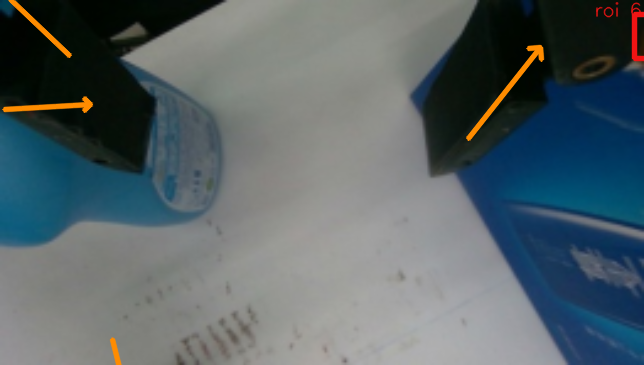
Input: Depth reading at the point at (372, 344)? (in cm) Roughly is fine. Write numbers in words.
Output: Twenty-five centimetres.
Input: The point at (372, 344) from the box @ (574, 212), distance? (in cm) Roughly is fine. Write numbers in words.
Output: Seventeen centimetres.
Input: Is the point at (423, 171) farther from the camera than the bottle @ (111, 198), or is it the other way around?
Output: The point at (423, 171).
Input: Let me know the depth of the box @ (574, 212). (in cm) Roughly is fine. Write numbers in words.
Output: Fifteen centimetres.
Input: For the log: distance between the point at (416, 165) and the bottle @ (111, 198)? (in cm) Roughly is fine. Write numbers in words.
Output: Twenty centimetres.
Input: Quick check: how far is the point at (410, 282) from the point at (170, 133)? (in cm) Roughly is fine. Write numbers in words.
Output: Twenty centimetres.
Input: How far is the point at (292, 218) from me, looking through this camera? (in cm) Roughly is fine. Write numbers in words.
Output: Twenty-six centimetres.
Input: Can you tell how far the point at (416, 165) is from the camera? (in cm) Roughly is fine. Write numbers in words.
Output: Twenty-five centimetres.
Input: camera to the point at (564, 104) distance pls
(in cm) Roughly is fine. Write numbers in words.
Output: Twelve centimetres.
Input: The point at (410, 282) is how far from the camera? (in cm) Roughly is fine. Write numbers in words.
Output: Twenty-five centimetres.
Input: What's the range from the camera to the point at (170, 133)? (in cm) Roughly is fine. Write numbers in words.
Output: Eighteen centimetres.
